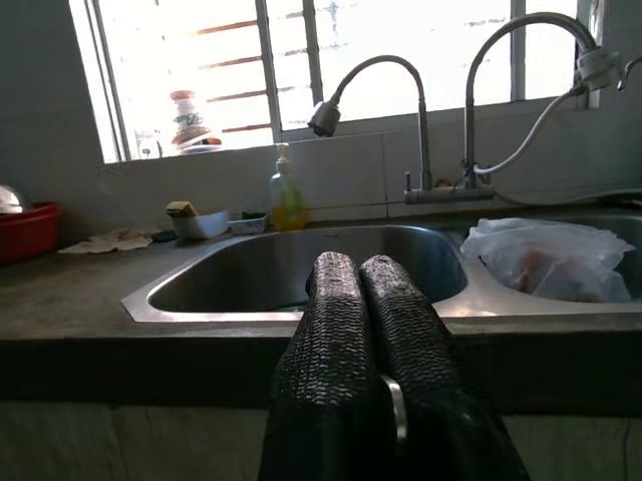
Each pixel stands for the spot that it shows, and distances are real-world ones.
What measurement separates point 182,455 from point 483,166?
664mm

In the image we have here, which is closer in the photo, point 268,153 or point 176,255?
point 176,255

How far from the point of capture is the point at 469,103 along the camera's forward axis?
2.364ft

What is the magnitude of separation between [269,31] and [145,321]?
0.759 meters

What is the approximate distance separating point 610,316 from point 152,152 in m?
1.075

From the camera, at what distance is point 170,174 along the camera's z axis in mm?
989

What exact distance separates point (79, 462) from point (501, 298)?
0.554 metres

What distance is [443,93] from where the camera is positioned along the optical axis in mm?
916

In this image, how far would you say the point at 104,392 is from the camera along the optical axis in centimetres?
45.0

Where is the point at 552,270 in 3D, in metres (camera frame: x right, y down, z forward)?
(0.283, 0.044, 0.494)

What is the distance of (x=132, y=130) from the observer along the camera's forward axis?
1096mm

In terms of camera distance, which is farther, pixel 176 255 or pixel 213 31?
pixel 213 31

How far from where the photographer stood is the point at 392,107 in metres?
0.939

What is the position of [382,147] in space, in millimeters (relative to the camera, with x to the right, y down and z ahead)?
(135, -187, 881)

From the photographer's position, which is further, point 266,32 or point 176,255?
point 266,32

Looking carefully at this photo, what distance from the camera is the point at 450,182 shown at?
2.846 ft

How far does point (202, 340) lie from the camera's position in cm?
40.7

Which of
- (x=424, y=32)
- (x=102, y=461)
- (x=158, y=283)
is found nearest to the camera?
(x=102, y=461)

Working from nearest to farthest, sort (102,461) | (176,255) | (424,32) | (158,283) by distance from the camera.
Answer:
(102,461)
(158,283)
(176,255)
(424,32)

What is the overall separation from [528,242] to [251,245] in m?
0.538

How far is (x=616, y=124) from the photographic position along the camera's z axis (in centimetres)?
78.7

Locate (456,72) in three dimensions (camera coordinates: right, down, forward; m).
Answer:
(0.303, -0.360, 0.902)

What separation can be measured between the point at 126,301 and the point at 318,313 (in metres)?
0.546
